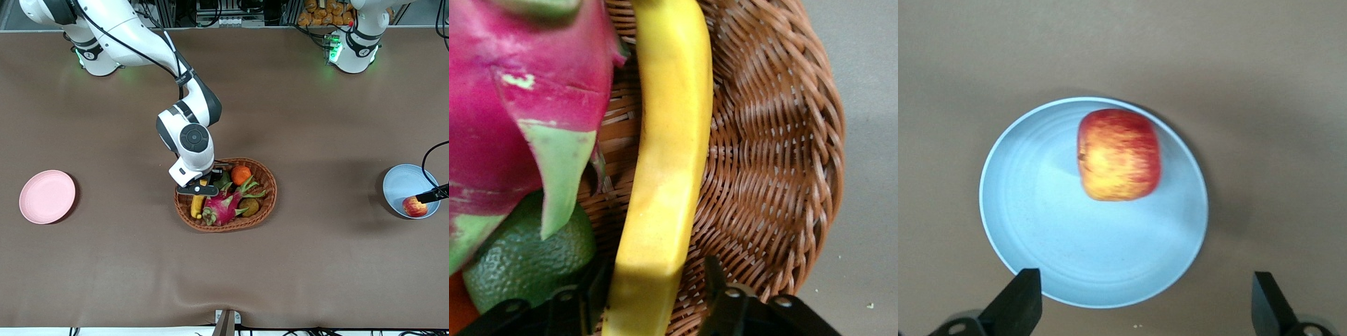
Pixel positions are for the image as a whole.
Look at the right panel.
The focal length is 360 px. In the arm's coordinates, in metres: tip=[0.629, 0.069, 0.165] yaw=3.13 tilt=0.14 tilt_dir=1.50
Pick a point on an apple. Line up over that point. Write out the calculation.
Apple: pixel (1117, 155)
Going straight down, the gripper lands at: (1159, 183)
Gap right in the image ≈ -0.026 m
Gap up in the image ≈ 0.041 m
Image right, in the arm's axes = (cos(yaw), sin(yaw)) = (cos(3.13), sin(3.13)) = (-1.000, 0.012)
Image up, in the arm's axes = (-sin(yaw), cos(yaw)) = (-0.012, -1.000)
Move = gap right × image right + gap up × image up = -0.026 × (-1.000, 0.012) + 0.041 × (-0.012, -1.000) = (0.026, -0.041) m
Target = tip + move = (0.629, 0.069) + (0.026, -0.041) = (0.655, 0.028) m
Length of the move = √(0.026² + (-0.041)²) = 0.049 m
Lined up before moving (within 0.02 m)? 0.049 ≥ 0.02, so no
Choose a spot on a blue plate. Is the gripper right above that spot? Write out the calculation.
Blue plate: pixel (1047, 236)
Going straight down, the gripper lands at: (1159, 183)
Gap right in the image ≈ -0.109 m
Gap up in the image ≈ -0.052 m
Image right, in the arm's axes = (cos(yaw), sin(yaw)) = (cos(3.13), sin(3.13)) = (-1.000, 0.012)
Image up, in the arm's axes = (-sin(yaw), cos(yaw)) = (-0.012, -1.000)
Move = gap right × image right + gap up × image up = -0.109 × (-1.000, 0.012) + (-0.052) × (-0.012, -1.000) = (0.110, 0.051) m
Target = tip + move = (0.629, 0.069) + (0.110, 0.051) = (0.739, 0.120) m
Length of the move = √(0.110² + 0.051²) = 0.121 m
Lined up (within 0.02 m)? 0.121 ≥ 0.02, so no
